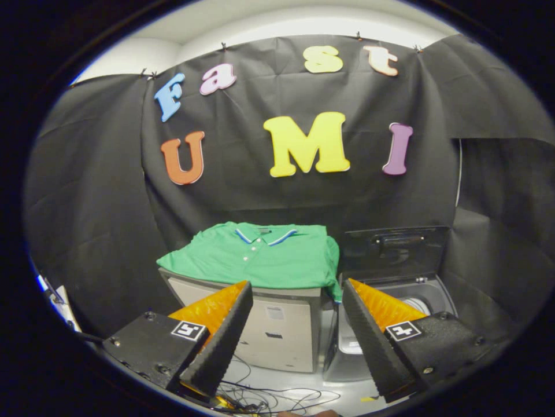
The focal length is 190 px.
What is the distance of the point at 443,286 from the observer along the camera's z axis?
1.240 feet

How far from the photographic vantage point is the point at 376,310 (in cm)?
8.7

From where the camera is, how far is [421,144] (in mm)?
653

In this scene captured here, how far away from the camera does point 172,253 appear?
0.417m

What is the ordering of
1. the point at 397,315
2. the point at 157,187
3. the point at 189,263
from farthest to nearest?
the point at 157,187
the point at 189,263
the point at 397,315

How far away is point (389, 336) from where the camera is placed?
0.056 metres

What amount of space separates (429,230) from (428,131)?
1.921ft

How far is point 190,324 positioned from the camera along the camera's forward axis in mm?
71

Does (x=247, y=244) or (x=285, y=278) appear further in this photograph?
(x=247, y=244)

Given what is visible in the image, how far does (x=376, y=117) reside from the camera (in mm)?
663

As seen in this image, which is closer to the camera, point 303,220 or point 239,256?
point 239,256

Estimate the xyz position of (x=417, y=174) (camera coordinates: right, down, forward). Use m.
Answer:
(0.652, -0.199, 0.709)

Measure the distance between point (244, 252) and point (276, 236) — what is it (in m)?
0.109

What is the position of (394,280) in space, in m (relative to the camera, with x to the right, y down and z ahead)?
(0.386, 0.277, 0.503)

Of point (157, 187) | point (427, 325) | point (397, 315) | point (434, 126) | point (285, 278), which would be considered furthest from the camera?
point (157, 187)

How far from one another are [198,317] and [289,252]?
1.089ft

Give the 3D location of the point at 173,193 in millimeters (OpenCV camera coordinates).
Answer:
(-610, -107, 992)

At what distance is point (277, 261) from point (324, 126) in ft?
2.153

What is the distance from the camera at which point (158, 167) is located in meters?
0.952

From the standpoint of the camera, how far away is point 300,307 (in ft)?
0.921

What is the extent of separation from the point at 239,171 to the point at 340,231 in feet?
1.979

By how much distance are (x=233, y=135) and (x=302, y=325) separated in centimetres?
87.3

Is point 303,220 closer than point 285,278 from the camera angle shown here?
No
